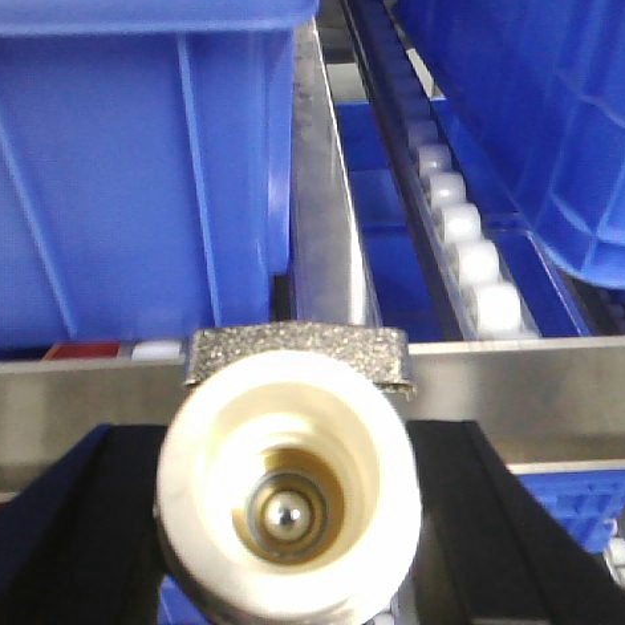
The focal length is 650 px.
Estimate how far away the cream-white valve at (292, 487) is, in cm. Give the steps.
True size ≈ 3.4 cm
Edges: (157, 487), (418, 487)
Size in pixels = 418 − 157 = 261 px
Depth = focal length × true size / size in pixels = 650 × 3.4 / 261 = 8.5 cm
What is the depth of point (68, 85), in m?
0.212
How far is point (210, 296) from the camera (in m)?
0.281
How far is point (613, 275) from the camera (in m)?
0.309
